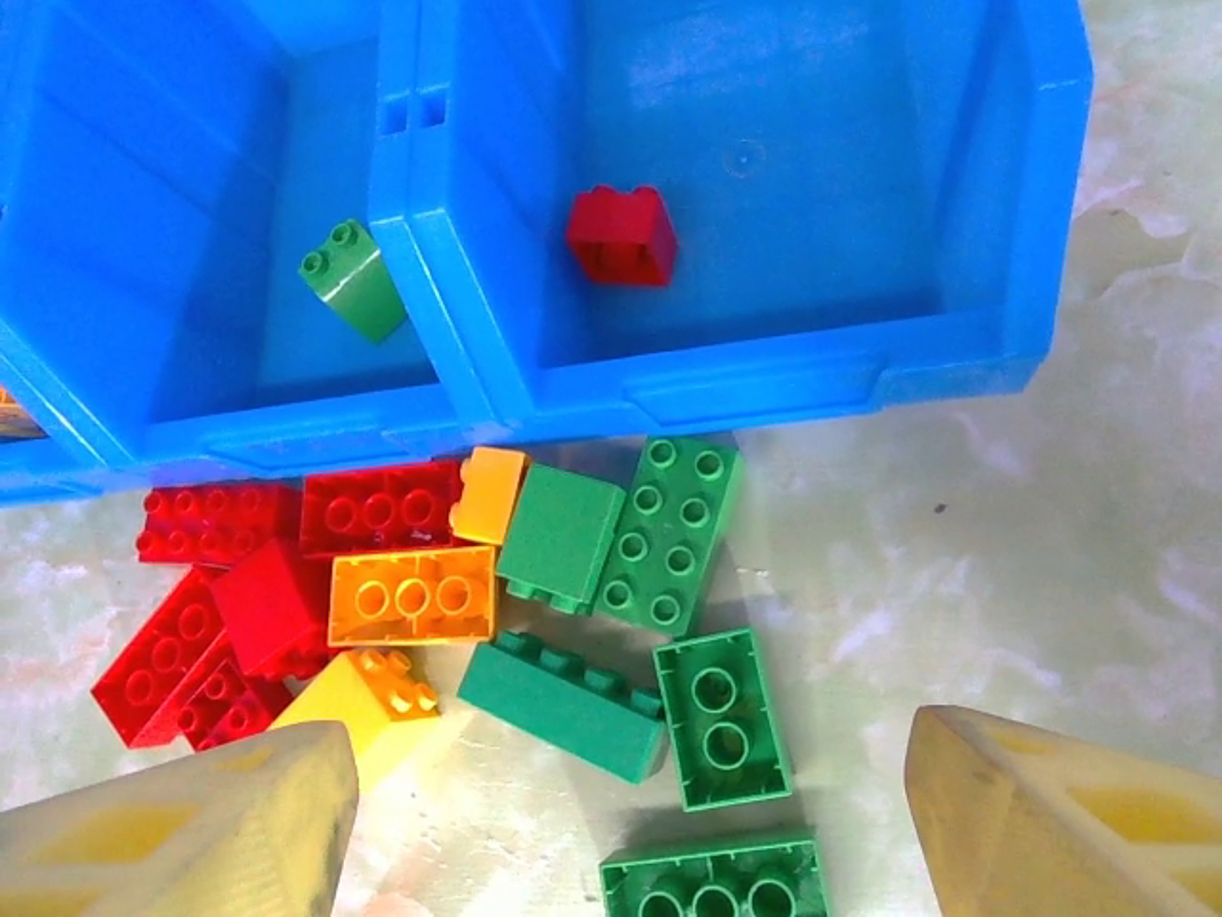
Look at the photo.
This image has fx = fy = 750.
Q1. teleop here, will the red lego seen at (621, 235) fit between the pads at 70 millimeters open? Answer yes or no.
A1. Yes.

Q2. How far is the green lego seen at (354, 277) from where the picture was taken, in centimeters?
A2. Roughly 29.0 centimeters.

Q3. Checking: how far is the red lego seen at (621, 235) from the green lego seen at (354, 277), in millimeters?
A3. Roughly 110 millimeters.

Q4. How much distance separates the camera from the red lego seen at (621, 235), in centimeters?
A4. Roughly 25.7 centimeters.

